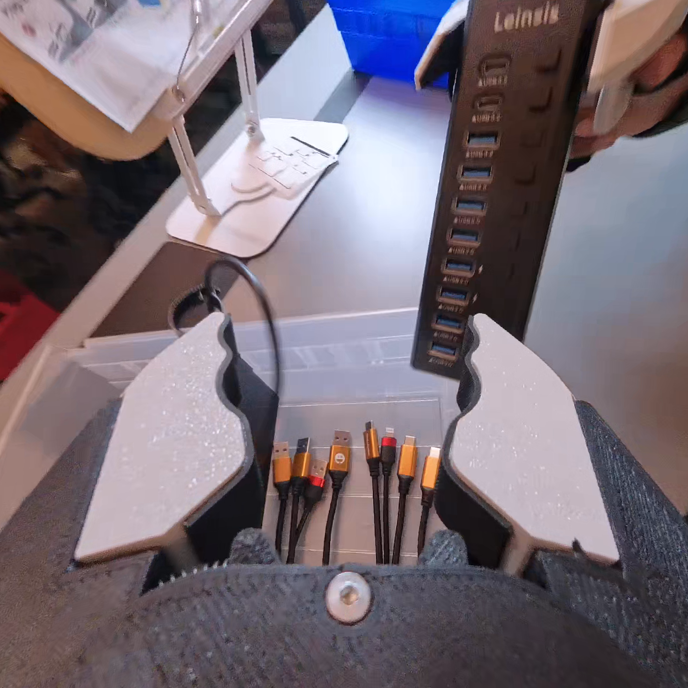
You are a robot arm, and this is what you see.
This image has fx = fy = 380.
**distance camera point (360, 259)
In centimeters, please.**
approximately 37.1 centimeters

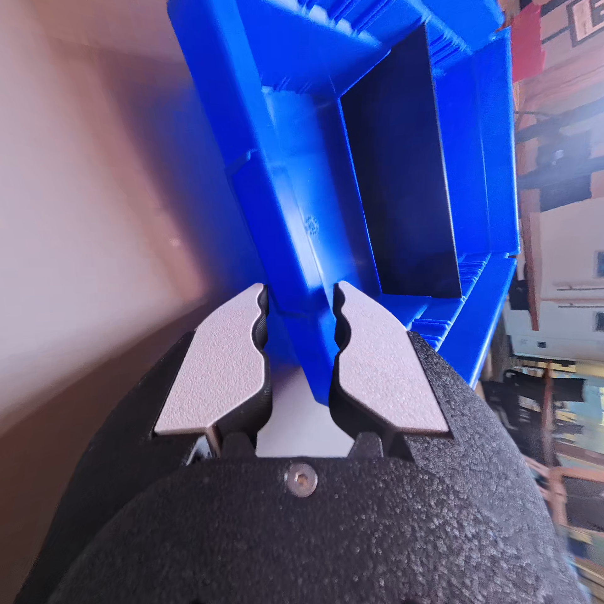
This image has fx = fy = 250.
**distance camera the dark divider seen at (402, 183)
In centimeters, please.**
approximately 20.9 centimeters

